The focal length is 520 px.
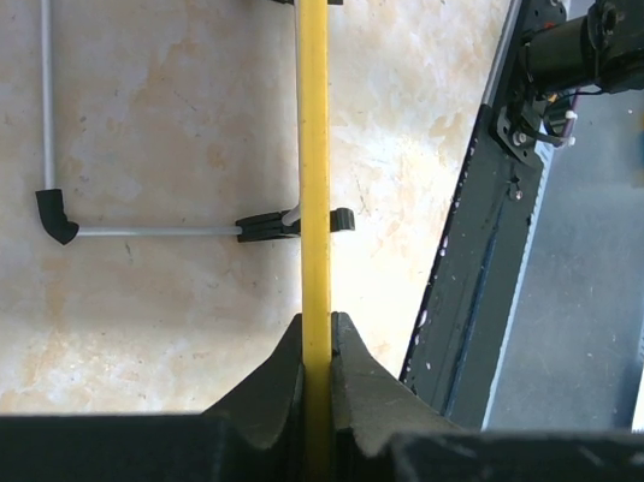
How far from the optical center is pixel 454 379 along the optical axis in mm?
441

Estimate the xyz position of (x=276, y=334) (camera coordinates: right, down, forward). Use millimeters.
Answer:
(-28, 58, 320)

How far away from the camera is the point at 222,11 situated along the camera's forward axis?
0.30 meters

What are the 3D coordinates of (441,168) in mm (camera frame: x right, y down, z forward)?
(99, -60, 435)

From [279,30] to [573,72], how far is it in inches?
11.53

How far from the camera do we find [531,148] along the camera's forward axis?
20.44 inches

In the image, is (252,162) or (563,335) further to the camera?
(563,335)

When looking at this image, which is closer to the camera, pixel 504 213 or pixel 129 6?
pixel 129 6

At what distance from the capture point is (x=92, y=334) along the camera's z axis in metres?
0.25

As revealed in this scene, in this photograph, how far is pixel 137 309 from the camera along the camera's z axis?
26.3cm

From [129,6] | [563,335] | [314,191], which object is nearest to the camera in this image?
[314,191]

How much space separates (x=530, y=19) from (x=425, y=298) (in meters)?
0.31

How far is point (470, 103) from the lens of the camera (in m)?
0.47

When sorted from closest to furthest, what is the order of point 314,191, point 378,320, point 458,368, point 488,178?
point 314,191
point 378,320
point 458,368
point 488,178

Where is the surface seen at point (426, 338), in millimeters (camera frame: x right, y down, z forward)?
(85, 79, 419)

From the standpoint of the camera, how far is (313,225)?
104mm

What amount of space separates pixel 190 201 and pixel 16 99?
0.09m

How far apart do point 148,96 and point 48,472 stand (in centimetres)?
26.5

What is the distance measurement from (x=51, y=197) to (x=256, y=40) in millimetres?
154

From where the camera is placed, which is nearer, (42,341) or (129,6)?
(42,341)

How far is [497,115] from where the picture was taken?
478 mm

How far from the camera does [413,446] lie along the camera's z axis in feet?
0.11
